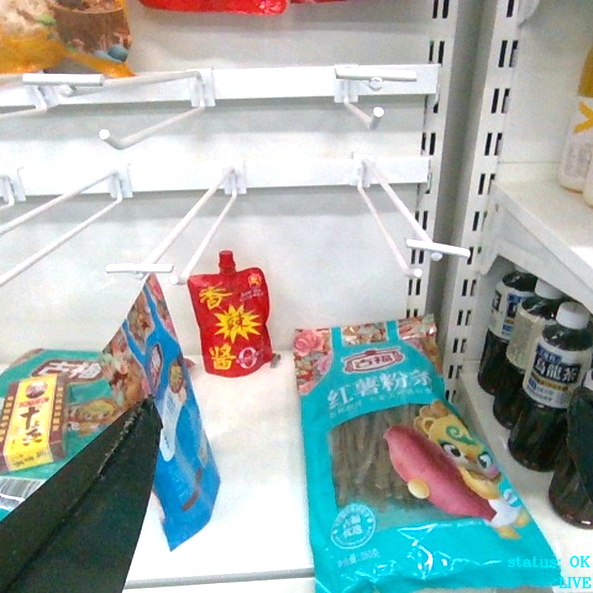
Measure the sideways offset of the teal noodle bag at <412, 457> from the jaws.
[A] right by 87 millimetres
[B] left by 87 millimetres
A
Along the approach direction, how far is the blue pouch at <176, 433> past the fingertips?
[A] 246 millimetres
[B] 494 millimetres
A
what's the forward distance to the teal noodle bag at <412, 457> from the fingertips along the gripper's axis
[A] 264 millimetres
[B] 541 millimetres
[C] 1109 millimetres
A
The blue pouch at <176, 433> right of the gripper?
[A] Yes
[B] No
B
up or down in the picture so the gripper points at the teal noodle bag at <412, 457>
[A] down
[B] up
A
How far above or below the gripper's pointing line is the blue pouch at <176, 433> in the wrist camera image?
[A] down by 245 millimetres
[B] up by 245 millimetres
A
